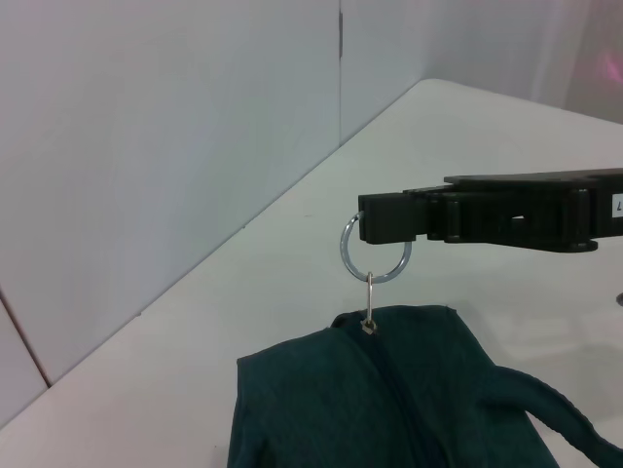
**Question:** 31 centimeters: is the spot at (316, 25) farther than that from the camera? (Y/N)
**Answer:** Y

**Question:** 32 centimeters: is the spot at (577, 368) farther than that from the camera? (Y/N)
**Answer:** Y

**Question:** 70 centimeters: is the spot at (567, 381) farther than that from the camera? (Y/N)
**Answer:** N

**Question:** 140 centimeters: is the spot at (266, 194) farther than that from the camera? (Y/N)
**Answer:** N

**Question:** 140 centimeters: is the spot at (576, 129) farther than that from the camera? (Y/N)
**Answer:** N

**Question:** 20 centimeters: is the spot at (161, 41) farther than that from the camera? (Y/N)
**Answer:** Y

